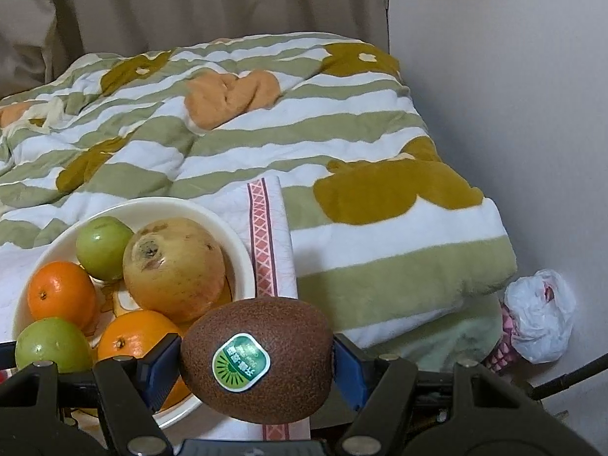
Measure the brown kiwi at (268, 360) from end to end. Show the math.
Real size ~ 5.1 cm
Edges: (181, 360), (332, 360)
Apparent size = 332 - 181 = 151 px
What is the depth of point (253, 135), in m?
0.708
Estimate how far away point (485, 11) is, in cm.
48.7
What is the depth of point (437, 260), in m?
0.381
